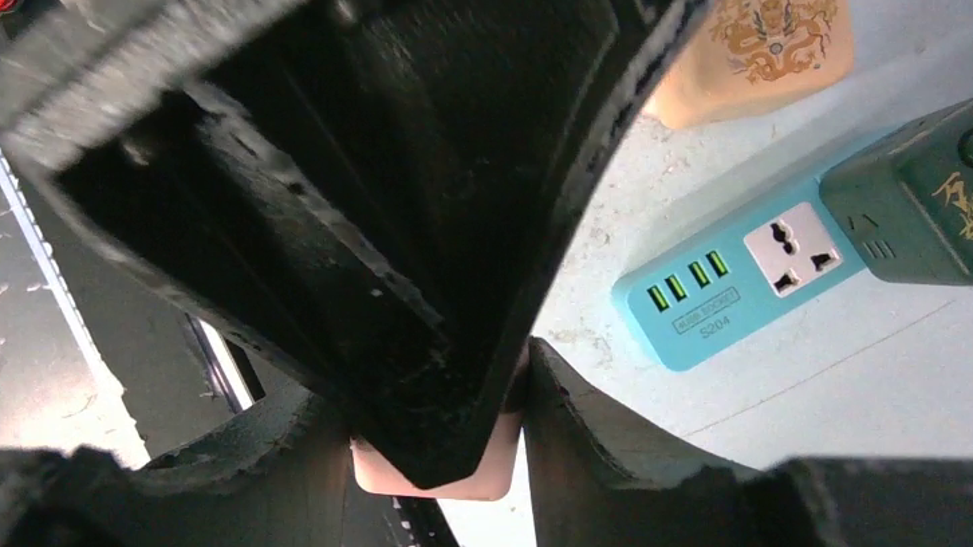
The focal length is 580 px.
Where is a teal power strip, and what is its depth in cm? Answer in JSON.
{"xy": [701, 295], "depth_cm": 26.9}
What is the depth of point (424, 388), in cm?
9.0
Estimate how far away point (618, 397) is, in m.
0.305
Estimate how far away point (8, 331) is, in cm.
33.4
